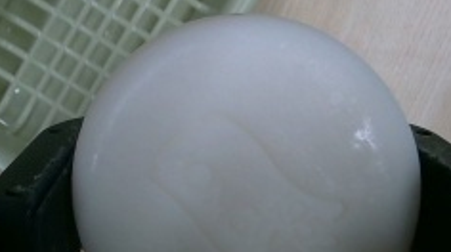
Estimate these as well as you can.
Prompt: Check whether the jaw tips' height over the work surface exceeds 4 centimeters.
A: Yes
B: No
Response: A

